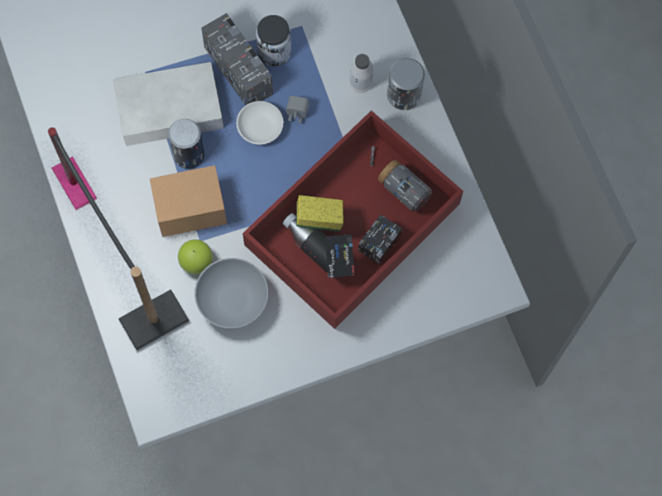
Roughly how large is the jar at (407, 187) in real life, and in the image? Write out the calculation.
Physical size: about 11.2 cm
Edges: (384, 167), (425, 203)
Size in the image = sqrt((425 - 384)^2 + (203 - 167)^2) = 55 px
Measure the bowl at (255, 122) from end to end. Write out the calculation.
Physical size: about 9.7 cm
Edges: (237, 122), (282, 122)
Size in the image = 282 - 237 = 45 px
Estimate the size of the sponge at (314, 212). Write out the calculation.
Physical size: about 9.5 cm
Edges: (296, 210), (342, 215)
Size in the image = sqrt((342 - 296)^2 + (215 - 210)^2) = 46 px
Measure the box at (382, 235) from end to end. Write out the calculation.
Physical size: about 8.7 cm
Edges: (367, 256), (392, 222)
Size in the image = sqrt((392 - 367)^2 + (256 - 222)^2) = 42 px
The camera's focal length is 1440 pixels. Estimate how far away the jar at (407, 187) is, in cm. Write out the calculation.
Depth = focal length * physical size / size in the image = 1440 * 11.2 / 55 = 293.2 cm
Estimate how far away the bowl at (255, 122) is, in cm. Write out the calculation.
Depth = focal length * physical size / size in the image = 1440 * 9.7 / 45 = 310.4 cm
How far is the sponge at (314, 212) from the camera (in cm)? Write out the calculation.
Depth = focal length * physical size / size in the image = 1440 * 9.5 / 46 = 297.4 cm
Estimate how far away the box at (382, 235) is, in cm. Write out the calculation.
Depth = focal length * physical size / size in the image = 1440 * 8.7 / 42 = 298.3 cm
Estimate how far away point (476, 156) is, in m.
3.64
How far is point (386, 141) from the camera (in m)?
3.06
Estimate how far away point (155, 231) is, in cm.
299.5
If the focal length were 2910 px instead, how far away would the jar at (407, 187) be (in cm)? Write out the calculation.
Depth = focal length * physical size / size in the image = 2910 * 11.2 / 55 = 592.6 cm
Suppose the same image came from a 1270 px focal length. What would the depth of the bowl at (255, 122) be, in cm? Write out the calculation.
Depth = focal length * physical size / size in the image = 1270 * 9.7 / 45 = 273.8 cm
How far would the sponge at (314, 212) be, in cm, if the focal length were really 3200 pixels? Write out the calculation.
Depth = focal length * physical size / size in the image = 3200 * 9.5 / 46 = 660.9 cm
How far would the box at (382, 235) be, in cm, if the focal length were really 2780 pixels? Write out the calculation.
Depth = focal length * physical size / size in the image = 2780 * 8.7 / 42 = 575.9 cm
